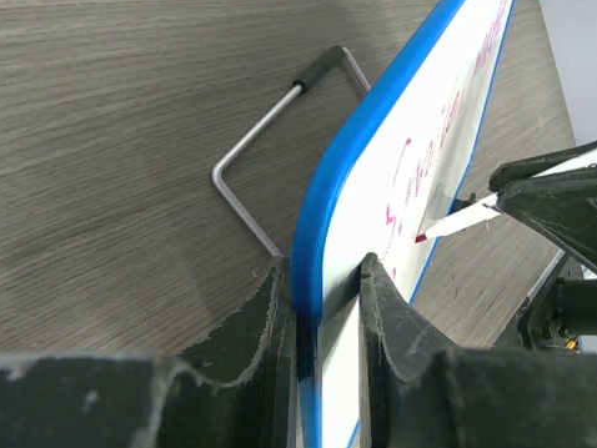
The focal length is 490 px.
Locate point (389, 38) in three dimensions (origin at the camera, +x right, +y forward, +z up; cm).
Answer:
(7.3, 38.6, 15.0)

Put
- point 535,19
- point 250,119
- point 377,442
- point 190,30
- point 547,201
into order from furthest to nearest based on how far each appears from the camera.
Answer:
point 535,19 → point 250,119 → point 190,30 → point 547,201 → point 377,442

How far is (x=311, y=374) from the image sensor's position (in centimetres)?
13.4

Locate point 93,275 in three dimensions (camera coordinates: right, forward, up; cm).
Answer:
(-8.5, 21.2, -2.1)

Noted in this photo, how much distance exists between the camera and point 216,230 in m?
0.26

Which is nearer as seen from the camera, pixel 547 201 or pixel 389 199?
pixel 389 199

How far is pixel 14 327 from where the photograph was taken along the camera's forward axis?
0.19m

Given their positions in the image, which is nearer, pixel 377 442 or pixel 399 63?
pixel 377 442

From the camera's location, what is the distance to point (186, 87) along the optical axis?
253 millimetres

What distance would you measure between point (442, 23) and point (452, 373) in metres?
0.13

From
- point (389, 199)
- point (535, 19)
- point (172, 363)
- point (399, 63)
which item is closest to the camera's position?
point (172, 363)

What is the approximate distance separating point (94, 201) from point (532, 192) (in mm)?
188

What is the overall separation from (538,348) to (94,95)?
46.9 cm

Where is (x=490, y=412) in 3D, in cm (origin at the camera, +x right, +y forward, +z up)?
(1.2, 3.1, -1.2)

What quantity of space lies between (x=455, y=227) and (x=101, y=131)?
16.7cm

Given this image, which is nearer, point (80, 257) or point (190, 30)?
point (80, 257)

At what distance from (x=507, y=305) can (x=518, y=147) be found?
0.19 m

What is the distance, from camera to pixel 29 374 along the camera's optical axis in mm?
35

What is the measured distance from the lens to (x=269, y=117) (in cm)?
28.6

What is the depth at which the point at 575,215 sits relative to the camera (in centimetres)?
20.6

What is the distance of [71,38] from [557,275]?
0.54m

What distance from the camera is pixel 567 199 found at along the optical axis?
20.1 cm

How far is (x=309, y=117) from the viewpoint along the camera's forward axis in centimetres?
31.1
